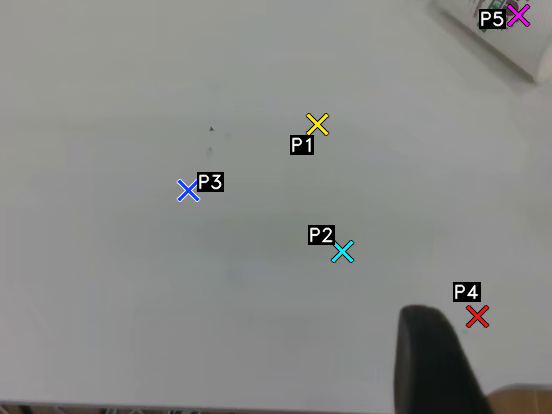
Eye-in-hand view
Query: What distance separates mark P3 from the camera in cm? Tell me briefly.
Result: Somewhere near 52.4 cm.
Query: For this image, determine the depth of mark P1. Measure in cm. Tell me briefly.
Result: Depth: 55.3 cm.
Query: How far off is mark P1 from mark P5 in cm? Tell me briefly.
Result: I get 18.5 cm.
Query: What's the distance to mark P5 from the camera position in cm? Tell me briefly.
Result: About 53.0 cm from the camera.
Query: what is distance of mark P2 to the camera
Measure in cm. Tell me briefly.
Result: Depth: 50.1 cm.
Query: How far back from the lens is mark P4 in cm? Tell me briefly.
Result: 47.8 cm from the camera.
